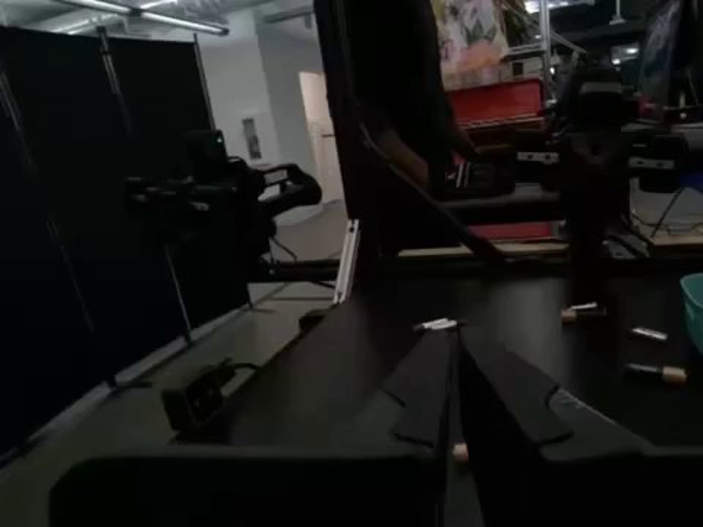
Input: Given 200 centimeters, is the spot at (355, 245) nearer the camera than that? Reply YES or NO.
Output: YES
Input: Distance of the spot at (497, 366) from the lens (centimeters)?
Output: approx. 8.3 centimeters
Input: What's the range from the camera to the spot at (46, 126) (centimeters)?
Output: approx. 179.7 centimeters
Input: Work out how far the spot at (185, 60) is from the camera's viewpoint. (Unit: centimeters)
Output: approx. 229.5 centimeters
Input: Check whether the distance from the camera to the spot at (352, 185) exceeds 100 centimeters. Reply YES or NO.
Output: NO
